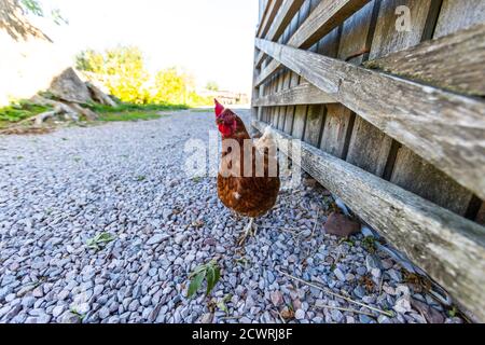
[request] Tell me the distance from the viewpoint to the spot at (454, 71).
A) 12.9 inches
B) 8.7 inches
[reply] A
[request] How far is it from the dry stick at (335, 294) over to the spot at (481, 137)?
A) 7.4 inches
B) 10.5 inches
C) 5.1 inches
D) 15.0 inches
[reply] D
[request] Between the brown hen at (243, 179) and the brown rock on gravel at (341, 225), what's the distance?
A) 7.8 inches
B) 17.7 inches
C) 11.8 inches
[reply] C
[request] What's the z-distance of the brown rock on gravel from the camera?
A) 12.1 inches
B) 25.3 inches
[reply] B
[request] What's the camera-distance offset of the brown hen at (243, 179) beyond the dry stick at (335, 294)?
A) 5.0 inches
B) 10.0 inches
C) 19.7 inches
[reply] A
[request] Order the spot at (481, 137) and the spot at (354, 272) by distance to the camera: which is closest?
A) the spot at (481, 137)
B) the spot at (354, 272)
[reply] A
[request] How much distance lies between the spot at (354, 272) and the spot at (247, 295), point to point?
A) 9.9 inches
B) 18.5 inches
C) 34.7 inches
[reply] A
